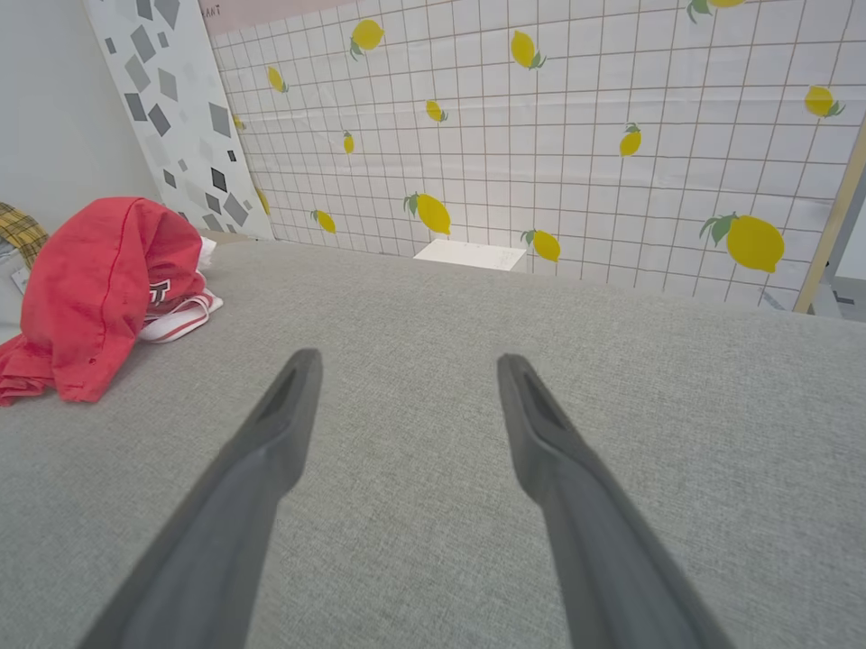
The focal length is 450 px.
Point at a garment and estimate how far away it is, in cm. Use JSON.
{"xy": [95, 289], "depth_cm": 33.6}
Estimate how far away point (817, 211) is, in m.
0.626
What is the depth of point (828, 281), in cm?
66.3
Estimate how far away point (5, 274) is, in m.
1.220
